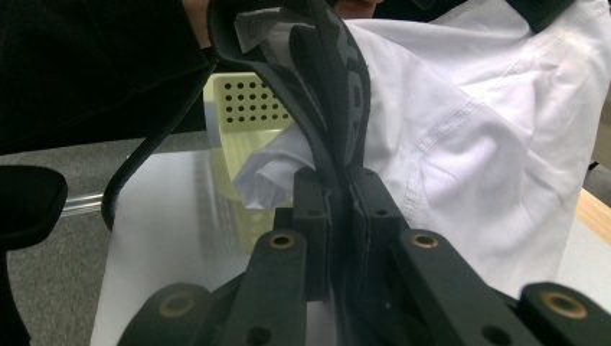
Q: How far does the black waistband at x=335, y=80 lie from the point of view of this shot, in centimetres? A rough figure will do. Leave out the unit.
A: 10
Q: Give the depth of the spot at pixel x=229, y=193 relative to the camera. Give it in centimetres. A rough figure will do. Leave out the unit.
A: 22
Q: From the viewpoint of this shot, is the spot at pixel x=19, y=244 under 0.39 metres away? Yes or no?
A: yes
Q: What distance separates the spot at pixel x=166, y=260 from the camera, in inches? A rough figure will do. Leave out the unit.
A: 11
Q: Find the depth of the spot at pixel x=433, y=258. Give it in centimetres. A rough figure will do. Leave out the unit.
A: 6
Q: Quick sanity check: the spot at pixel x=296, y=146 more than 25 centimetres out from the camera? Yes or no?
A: no
